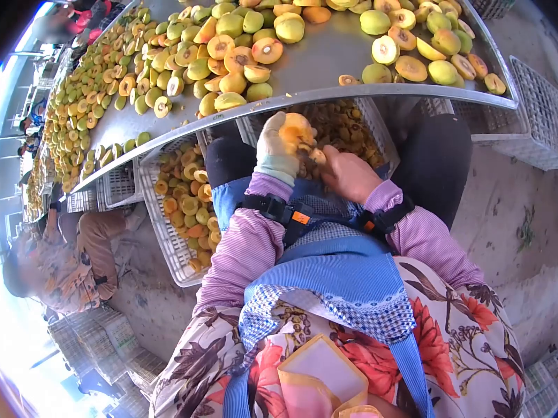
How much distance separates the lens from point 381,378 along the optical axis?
0.356 feet

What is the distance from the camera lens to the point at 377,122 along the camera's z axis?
1.483 feet

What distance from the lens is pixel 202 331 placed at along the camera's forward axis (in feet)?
0.63

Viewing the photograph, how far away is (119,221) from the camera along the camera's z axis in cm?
93.4

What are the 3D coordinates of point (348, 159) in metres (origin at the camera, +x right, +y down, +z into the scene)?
(0.105, -0.077, 0.308)

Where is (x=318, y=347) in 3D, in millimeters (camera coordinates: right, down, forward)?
(30, 109, 141)

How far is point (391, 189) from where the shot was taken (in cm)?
27.8

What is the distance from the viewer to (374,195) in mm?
281

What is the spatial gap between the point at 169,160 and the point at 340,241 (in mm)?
740

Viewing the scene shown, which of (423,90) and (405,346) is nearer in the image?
(405,346)

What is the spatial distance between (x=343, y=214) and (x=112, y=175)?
1.20 meters

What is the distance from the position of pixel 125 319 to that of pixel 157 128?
1.80 m

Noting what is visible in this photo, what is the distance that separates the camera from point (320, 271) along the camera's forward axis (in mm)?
211

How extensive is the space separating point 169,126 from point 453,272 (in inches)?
27.13

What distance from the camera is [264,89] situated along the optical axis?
38.1cm

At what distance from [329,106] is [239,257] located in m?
0.55

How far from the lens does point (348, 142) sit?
581 millimetres

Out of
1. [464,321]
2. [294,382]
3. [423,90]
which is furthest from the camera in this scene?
[423,90]

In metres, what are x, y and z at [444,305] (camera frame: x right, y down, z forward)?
(0.169, 0.097, 0.154)

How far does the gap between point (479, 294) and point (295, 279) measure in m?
0.23

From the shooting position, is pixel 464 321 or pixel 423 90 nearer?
pixel 464 321

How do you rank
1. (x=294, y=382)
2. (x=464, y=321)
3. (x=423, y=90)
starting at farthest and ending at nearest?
(x=423, y=90), (x=464, y=321), (x=294, y=382)
